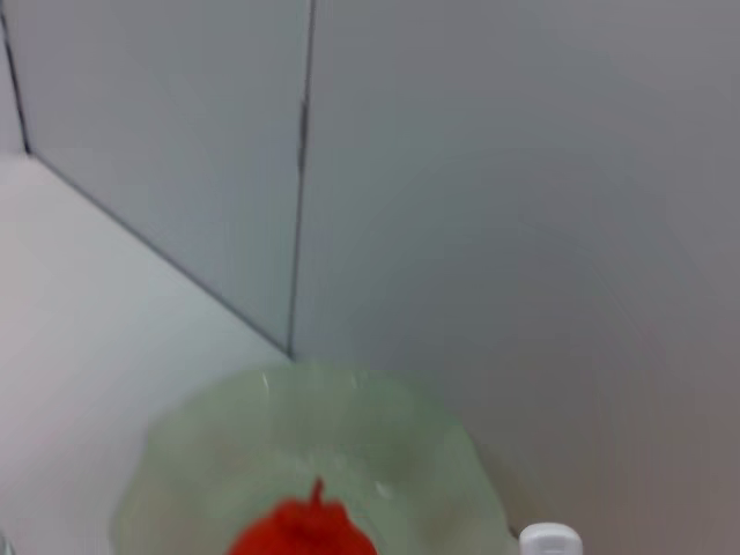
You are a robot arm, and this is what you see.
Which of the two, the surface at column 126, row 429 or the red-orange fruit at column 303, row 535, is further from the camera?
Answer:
The surface at column 126, row 429
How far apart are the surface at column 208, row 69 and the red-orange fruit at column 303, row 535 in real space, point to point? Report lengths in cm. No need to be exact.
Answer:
31 cm
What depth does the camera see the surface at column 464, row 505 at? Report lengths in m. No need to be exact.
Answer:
0.42 m
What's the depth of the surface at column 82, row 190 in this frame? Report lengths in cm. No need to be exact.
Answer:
70 cm
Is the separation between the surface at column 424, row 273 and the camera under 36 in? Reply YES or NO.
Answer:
YES
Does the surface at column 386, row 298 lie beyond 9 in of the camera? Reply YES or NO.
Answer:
YES
